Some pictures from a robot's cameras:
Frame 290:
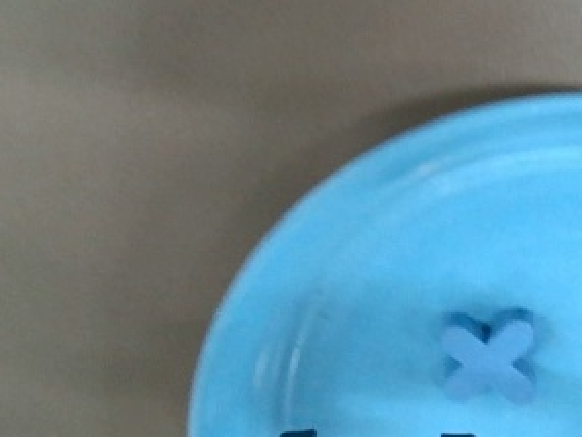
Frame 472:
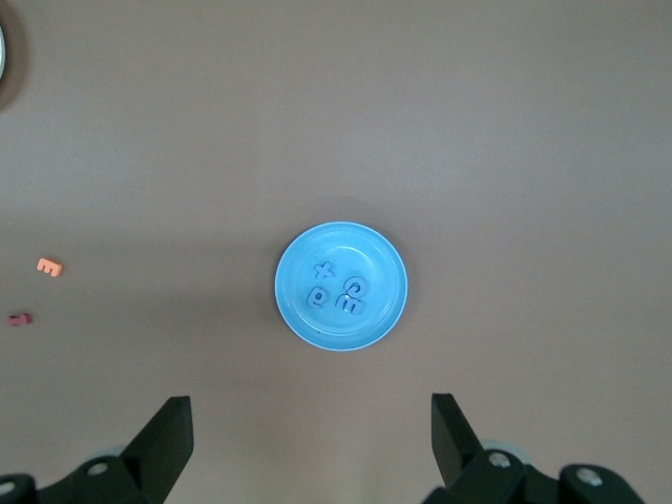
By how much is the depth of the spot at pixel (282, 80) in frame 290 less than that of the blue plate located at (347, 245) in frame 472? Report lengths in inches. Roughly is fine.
16
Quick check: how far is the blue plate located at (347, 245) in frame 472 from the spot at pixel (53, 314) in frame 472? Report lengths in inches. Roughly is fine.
19
